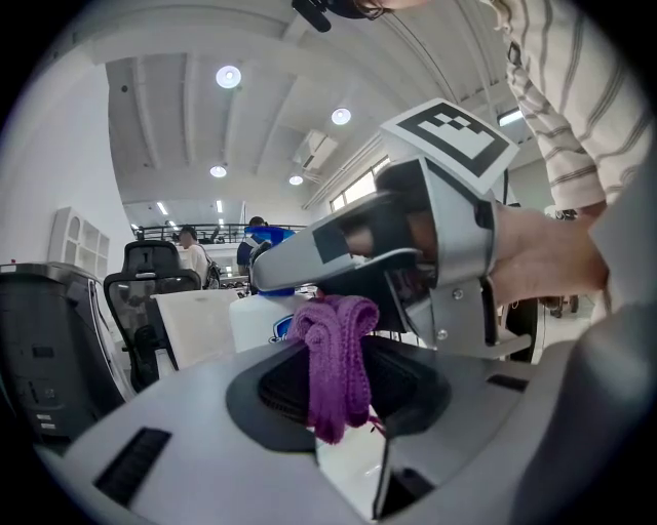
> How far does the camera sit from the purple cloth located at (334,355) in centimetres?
6 cm or so.
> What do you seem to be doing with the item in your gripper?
Holding a folded cloth
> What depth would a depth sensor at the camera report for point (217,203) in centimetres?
Depth: 513 cm.
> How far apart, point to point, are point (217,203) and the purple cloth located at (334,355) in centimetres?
716 cm or so.
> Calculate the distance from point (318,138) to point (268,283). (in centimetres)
Close to 540 cm.
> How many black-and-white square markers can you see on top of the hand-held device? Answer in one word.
One
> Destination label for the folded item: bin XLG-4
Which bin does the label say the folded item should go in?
Bin XLG-4
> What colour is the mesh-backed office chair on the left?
The office chair is black.
